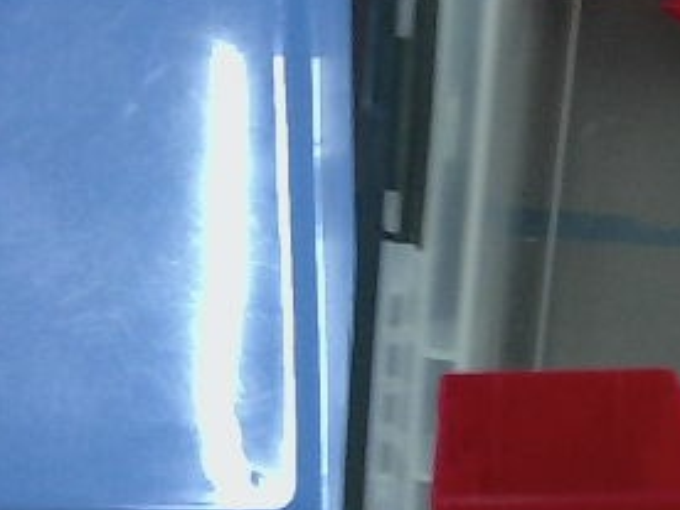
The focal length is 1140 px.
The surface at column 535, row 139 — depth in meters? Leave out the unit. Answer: 0.392
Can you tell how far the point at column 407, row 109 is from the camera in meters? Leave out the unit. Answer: 0.227
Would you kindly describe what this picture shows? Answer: A shiny blue surface with bright white reflections fills the left side, with a dark strip and pale, translucent-looking parts beside it and a red object at the lower right.
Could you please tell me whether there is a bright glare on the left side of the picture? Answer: Yes, there is.
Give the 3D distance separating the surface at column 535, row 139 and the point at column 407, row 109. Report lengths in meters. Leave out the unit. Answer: 0.174
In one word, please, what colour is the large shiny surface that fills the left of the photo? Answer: Blue
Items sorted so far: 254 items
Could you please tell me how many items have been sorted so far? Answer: 254 items
